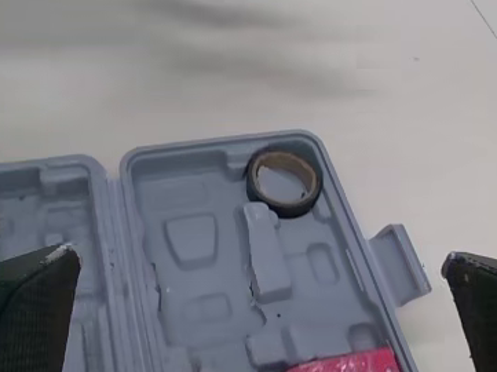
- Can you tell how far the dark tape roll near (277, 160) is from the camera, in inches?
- It's about 12.5 inches away.
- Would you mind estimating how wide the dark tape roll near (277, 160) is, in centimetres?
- That'd be about 4.4 centimetres.
